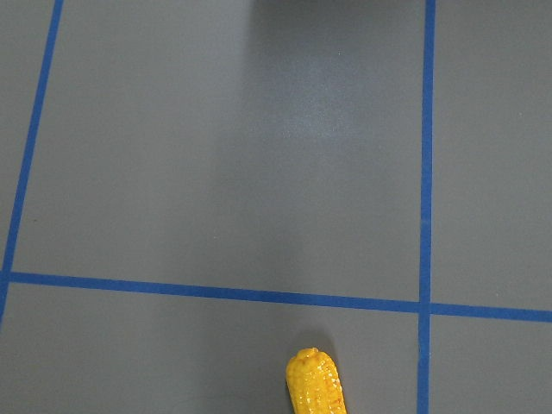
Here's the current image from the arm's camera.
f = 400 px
Straight-line distance, the spot at x=494, y=250 to the spot at x=50, y=161, in millimeters? Just the number. Answer: 444
Is the spot at x=103, y=354 less than 800 millimeters out from the lens? Answer: Yes.
How far back from the lens is the spot at x=494, y=250, in millimeters? Just the number. Answer: 367
Any idea how far the spot at x=525, y=134 is from the spot at x=103, y=354, in millimeters? Just the number. Answer: 455
